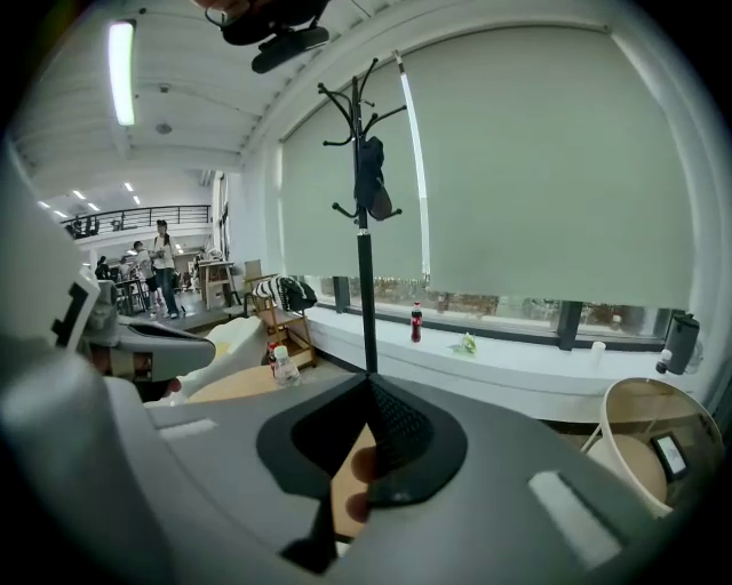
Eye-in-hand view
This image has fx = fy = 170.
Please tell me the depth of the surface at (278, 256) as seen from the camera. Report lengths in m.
1.94

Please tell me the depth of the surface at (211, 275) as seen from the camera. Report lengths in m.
2.38

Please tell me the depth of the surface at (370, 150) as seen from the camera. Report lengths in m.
0.47

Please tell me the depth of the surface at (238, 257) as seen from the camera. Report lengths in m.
2.71

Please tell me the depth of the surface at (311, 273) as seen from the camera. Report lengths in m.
1.65

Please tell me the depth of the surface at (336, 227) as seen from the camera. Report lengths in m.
1.33

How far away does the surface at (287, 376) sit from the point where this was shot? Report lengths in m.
0.38

